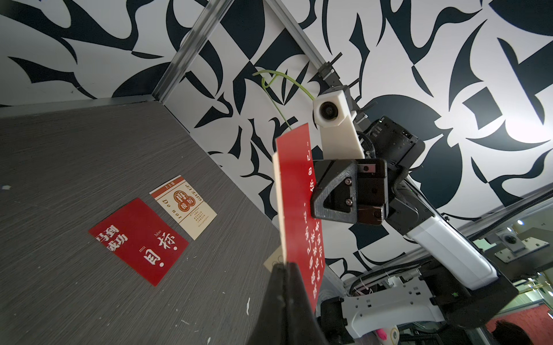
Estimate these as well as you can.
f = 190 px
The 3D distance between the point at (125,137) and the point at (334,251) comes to 810 millimetres.
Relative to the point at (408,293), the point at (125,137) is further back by 63 millimetres.
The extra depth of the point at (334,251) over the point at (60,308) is 566 millimetres.
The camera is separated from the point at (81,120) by 415 millimetres.
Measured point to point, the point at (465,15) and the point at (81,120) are 917 millimetres apart.
